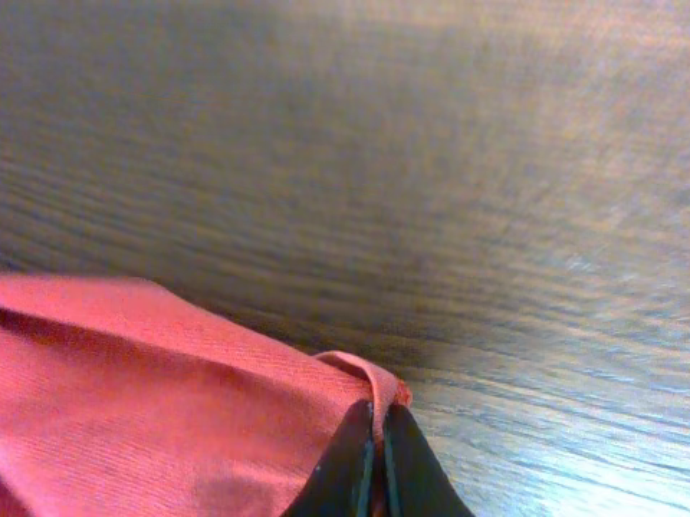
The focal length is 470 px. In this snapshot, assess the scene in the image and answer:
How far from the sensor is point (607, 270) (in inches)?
4.27

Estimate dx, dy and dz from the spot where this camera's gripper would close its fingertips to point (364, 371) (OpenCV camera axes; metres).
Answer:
(-0.002, -0.007, 0.019)

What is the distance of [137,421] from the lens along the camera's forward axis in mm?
127

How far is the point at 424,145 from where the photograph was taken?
11.9 cm

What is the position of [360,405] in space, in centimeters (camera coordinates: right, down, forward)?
(0.3, 2.8, 9.0)

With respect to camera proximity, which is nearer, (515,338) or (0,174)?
(515,338)

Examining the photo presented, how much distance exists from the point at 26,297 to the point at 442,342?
11.5cm

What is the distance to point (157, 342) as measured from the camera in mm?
124

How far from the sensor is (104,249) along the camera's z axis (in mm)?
139

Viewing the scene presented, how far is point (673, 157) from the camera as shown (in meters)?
0.106

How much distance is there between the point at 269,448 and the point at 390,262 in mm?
55

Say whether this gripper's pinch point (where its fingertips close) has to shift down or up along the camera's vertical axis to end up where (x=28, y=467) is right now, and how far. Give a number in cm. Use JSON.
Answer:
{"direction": "down", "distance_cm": 2.3}

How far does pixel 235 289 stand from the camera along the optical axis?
130mm

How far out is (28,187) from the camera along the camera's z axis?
5.74 inches

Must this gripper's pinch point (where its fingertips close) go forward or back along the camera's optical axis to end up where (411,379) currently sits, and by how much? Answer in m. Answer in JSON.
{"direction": "forward", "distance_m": 0.023}

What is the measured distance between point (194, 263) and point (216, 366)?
3.0 centimetres

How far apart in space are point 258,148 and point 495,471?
104 millimetres

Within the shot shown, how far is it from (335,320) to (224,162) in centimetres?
5.3

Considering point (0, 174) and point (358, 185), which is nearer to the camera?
point (358, 185)

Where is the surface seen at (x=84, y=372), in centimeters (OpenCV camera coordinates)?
(-7.1, 3.1, 13.1)

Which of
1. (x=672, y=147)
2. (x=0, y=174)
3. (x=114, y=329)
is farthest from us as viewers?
(x=0, y=174)

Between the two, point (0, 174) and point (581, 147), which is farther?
point (0, 174)

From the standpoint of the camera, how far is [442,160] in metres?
0.118

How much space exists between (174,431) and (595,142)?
0.129 m

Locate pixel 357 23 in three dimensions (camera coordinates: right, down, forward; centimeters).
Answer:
(0.3, -6.3, 12.4)

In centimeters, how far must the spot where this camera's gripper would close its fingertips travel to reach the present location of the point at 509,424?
3.9

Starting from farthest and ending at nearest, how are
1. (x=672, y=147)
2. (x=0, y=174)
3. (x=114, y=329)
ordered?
1. (x=0, y=174)
2. (x=114, y=329)
3. (x=672, y=147)
